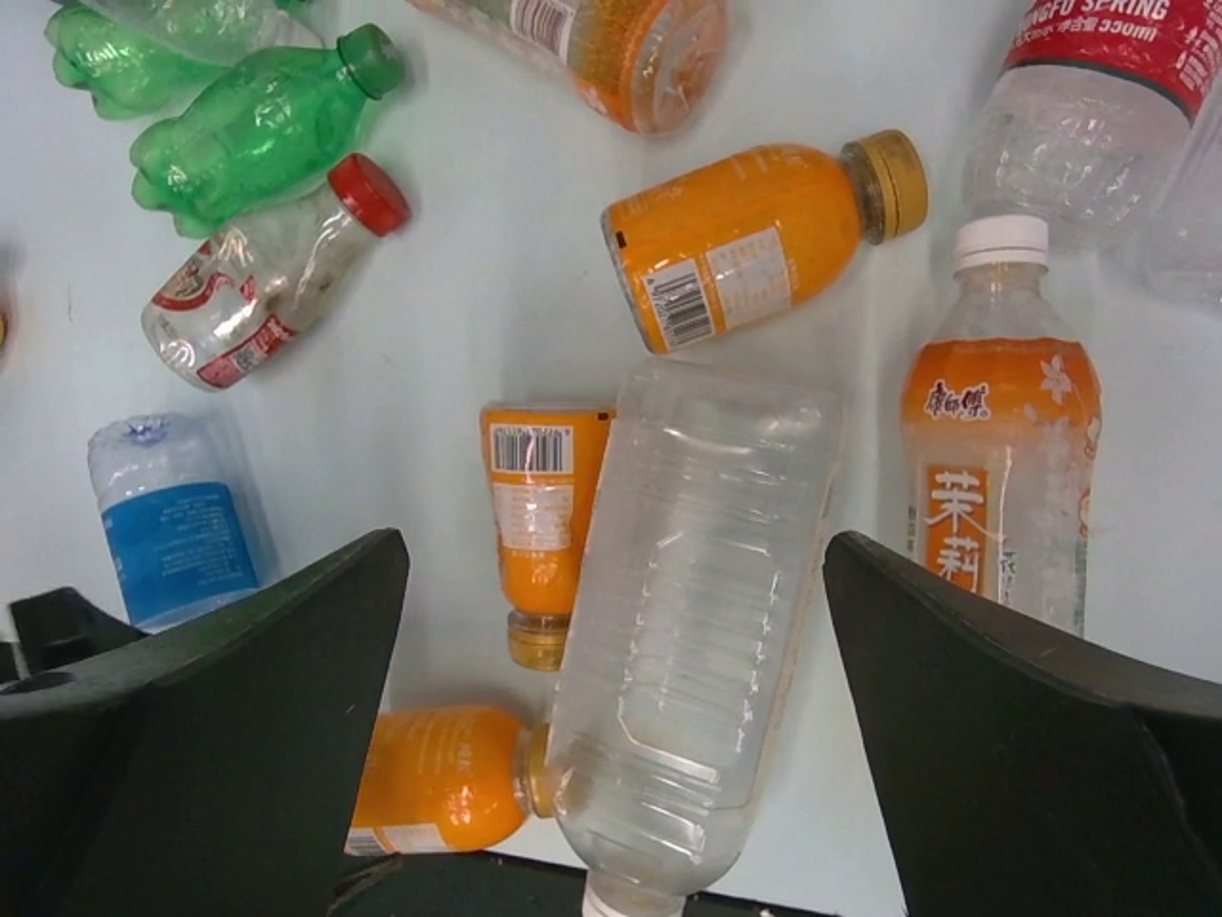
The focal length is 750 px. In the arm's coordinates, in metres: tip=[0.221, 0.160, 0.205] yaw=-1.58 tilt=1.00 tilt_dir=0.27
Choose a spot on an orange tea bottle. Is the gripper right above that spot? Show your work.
Orange tea bottle: pixel (997, 480)
Spot straight below the gripper: (754, 529)
Gap right in the picture ≈ 0.077 m
Gap up in the picture ≈ 0.016 m
Picture right, in the arm's axes = (cos(yaw), sin(yaw)) = (cos(-1.58), sin(-1.58)) = (-0.009, -1.000)
Picture up, in the arm's axes = (-sin(yaw), cos(yaw)) = (1.000, -0.009)
Move = gap right × picture right + gap up × picture up = 0.077 × (-0.009, -1.000) + 0.016 × (1.000, -0.009) = (0.015, -0.077) m
New position = tip + move = (0.221, 0.160) + (0.015, -0.077) = (0.236, 0.083) m
Length of the move = √(0.015² + (-0.077)²) = 0.078 m
Lined up (within 0.02 m)? 0.078 ≥ 0.02, so no
